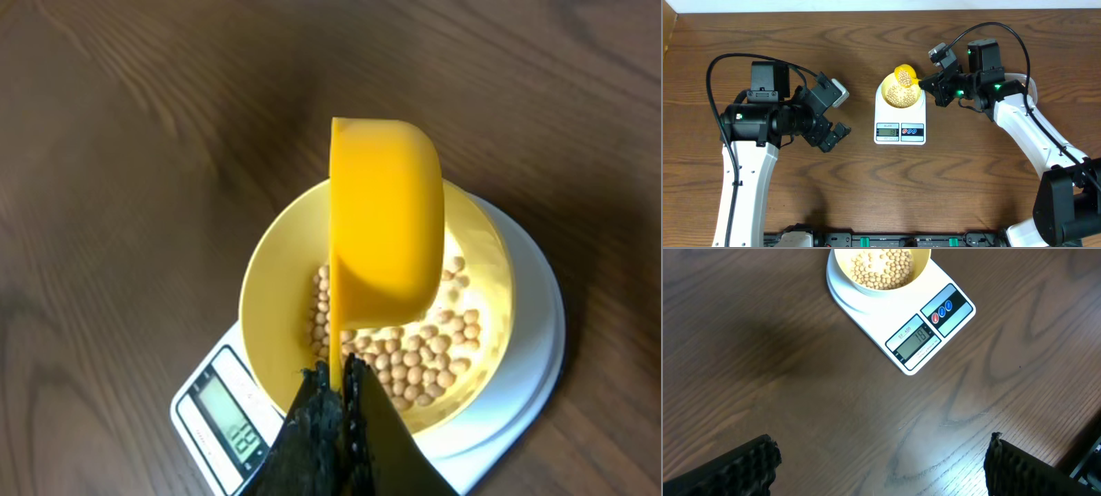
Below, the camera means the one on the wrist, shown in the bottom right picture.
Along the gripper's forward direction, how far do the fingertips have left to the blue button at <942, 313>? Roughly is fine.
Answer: About 27 centimeters, forward only.
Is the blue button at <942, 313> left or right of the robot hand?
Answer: It's right for the blue button at <942, 313>.
